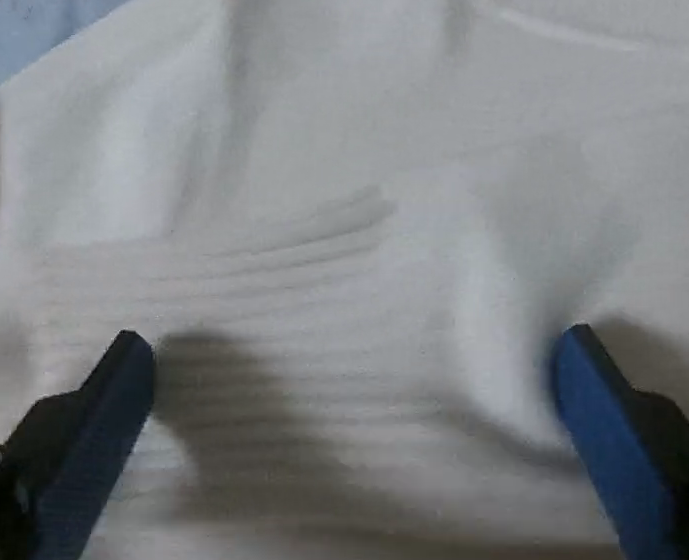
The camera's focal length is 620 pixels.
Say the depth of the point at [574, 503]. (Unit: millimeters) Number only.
108
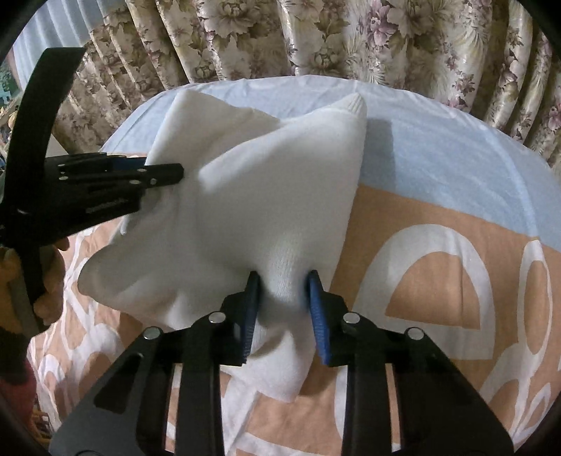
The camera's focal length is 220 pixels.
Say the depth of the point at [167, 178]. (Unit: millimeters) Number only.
159
